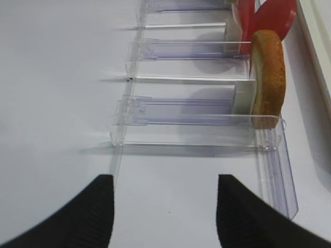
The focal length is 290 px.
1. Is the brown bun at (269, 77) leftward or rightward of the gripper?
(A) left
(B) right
B
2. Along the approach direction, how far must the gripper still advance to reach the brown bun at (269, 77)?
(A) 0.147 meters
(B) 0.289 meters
A
